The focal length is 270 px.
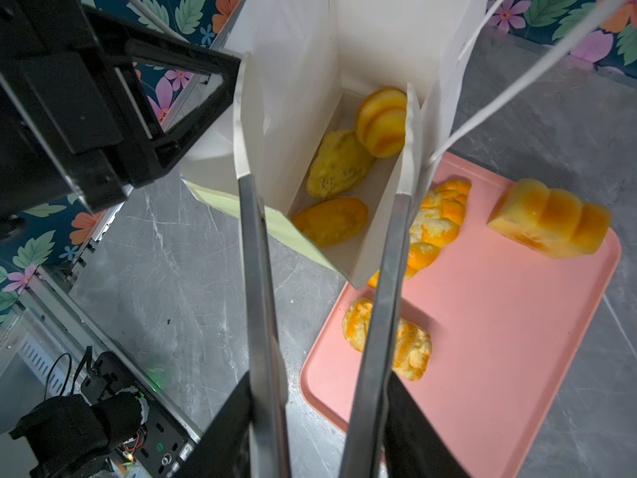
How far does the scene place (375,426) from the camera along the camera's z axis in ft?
0.240

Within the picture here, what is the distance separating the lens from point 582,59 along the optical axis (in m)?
0.383

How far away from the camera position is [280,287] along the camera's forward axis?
41.3 centimetres

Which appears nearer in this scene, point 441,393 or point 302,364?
point 441,393

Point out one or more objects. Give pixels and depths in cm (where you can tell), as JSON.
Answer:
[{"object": "seeded bun", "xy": [340, 169], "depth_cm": 36.0}, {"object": "braided loaf", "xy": [437, 223], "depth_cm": 34.3}, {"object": "square loaf", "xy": [552, 225], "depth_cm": 28.7}, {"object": "round roll", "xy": [381, 122]}, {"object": "flaky pastry", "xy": [410, 351], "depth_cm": 32.2}]

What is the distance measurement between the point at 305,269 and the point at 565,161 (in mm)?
383

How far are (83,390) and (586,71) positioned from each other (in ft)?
2.882

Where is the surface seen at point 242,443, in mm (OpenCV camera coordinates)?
(-20, 50, 72)

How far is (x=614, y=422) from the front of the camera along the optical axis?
1.025ft

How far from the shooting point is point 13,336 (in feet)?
1.624

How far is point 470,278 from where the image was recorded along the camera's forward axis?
1.178 ft

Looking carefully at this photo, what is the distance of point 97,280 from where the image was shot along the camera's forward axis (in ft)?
1.577

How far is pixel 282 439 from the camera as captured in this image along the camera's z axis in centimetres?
7.3

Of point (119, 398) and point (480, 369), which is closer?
point (480, 369)

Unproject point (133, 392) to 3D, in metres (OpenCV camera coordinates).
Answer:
(-0.285, 0.222, 0.420)

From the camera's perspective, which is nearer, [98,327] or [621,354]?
[621,354]

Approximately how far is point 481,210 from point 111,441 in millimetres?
569

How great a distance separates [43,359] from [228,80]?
604 millimetres
